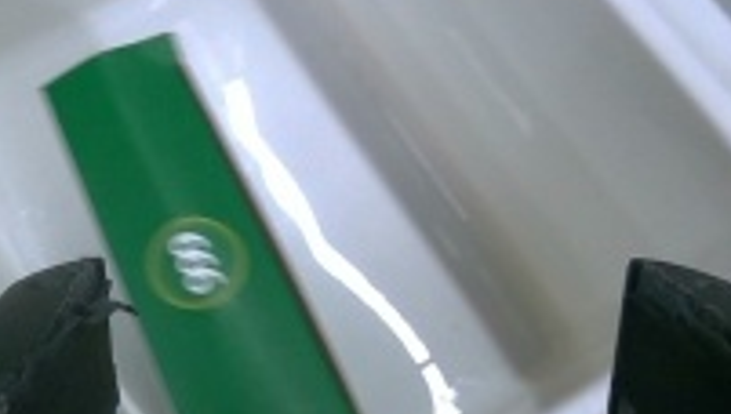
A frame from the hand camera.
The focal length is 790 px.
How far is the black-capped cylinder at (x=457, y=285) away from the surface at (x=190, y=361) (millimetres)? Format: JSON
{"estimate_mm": null}
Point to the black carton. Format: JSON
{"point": null}
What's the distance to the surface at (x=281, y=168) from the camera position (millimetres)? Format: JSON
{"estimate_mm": 297}
